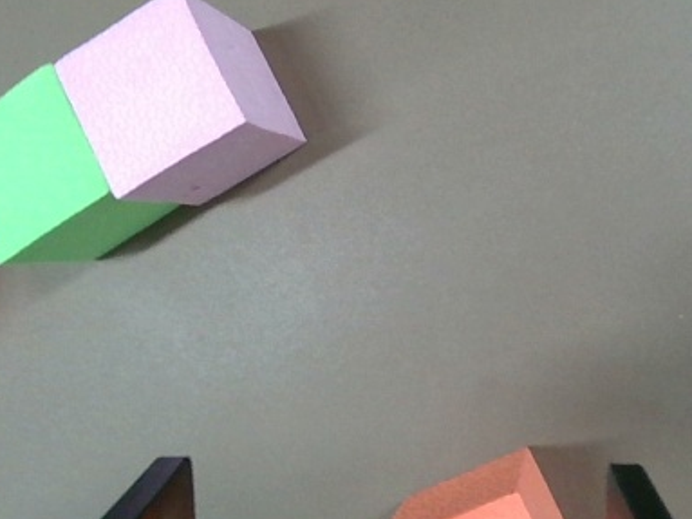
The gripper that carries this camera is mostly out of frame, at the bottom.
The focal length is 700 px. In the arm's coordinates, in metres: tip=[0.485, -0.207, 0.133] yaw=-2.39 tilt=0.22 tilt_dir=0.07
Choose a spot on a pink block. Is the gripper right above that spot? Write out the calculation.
Pink block: pixel (183, 113)
Spot straight below the gripper: (477, 392)
Error right in the image ≈ -0.099 m
Error up in the image ≈ 0.113 m
Image right, in the arm's axes = (cos(yaw), sin(yaw)) = (cos(-2.39), sin(-2.39)) = (-0.731, -0.683)
Image up, in the arm's axes = (-sin(yaw), cos(yaw)) = (0.683, -0.731)
Move = error right * image right + error up * image up = -0.099 * (-0.731, -0.683) + 0.113 * (0.683, -0.731) = (0.150, -0.015) m
Goal = tip + move = (0.485, -0.207) + (0.150, -0.015) = (0.635, -0.222) m
Length of the move = sqrt(0.150^2 + (-0.015)^2) = 0.151 m
Lined up (within 0.02 m)? 0.151 >= 0.02, so no
